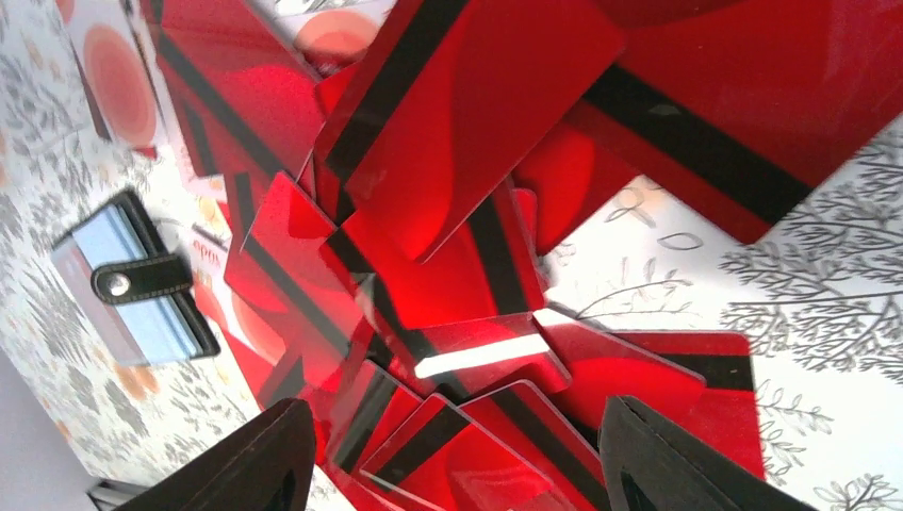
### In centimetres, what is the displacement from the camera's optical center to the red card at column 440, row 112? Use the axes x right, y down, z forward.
-0.4, -4.1, 12.7

